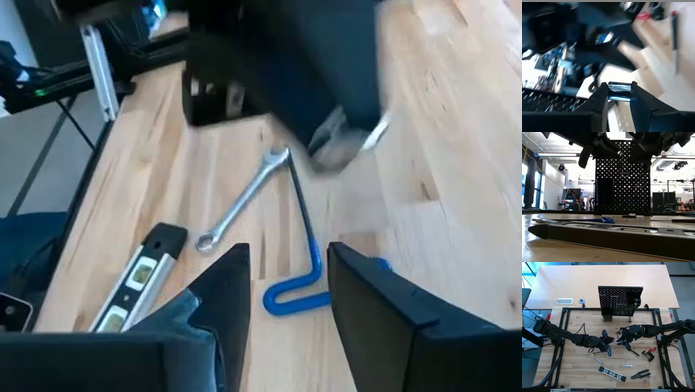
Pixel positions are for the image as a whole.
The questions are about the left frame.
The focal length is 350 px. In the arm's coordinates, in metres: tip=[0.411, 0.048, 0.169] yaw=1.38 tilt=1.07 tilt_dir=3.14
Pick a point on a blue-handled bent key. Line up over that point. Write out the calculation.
Blue-handled bent key: at (273, 299)
Going straight down, the gripper lands at: (357, 378)
Gap right in the image ≈ -0.057 m
Gap up in the image ≈ 0.062 m
Image right, in the arm's axes = (cos(yaw), sin(yaw)) = (cos(1.38), sin(1.38)) = (0.190, 0.982)
Image up, in the arm's axes = (-sin(yaw), cos(yaw)) = (-0.982, 0.190)
Move = gap right · image right + gap up · image up = -0.057 · (0.190, 0.982) + 0.062 · (-0.982, 0.190) = (-0.072, -0.044) m
New position = tip + move = (0.411, 0.048) + (-0.072, -0.044) = (0.339, 0.004) m
Distance to move = √((-0.072)² + (-0.044)²) = 0.084 m
Lined up to begin with (within 0.02 m)? 0.084 ≥ 0.02, so no
